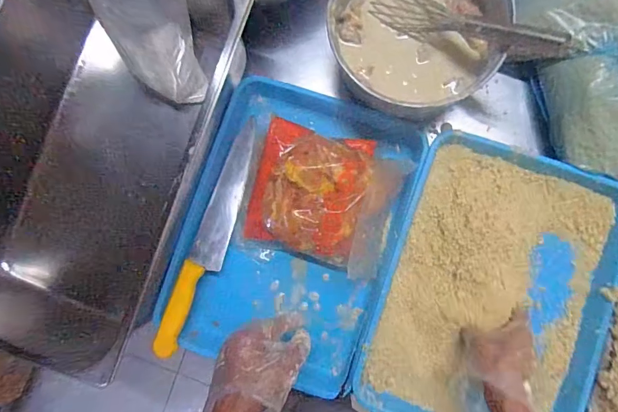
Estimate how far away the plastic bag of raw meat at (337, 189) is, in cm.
57.9
